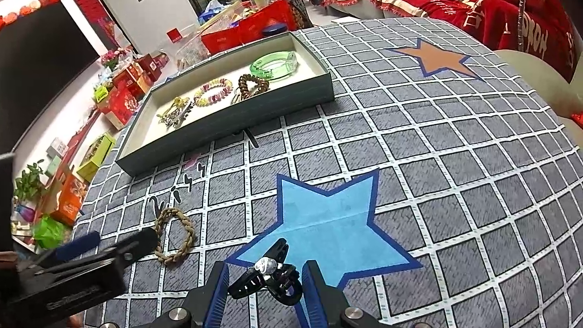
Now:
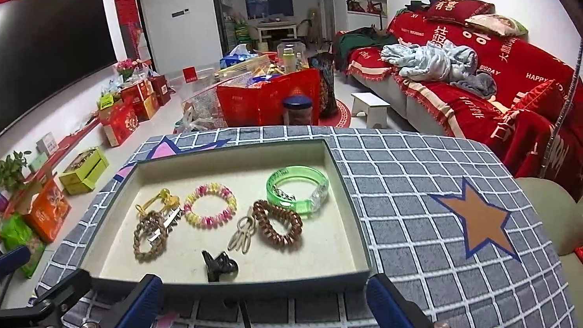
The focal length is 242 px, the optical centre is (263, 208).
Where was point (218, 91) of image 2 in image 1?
[203, 39]
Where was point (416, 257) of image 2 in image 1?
[376, 79]
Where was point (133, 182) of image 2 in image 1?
[150, 104]
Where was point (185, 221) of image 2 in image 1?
[196, 106]
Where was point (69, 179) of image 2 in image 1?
[87, 169]
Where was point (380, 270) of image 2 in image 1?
[347, 88]
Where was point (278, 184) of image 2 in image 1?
[261, 67]
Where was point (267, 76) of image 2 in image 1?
[244, 17]
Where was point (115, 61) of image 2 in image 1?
[97, 56]
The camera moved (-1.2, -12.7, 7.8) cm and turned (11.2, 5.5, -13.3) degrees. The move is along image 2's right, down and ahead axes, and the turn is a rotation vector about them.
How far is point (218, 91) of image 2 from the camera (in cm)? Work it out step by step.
Match in image 1: (203, 39)
Lens distortion: too large to triangulate
Estimated depth ≈ 71.1 cm
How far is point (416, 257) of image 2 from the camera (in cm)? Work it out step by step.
Match in image 1: (376, 79)
Lens distortion: too large to triangulate
Estimated depth ≈ 20.8 cm
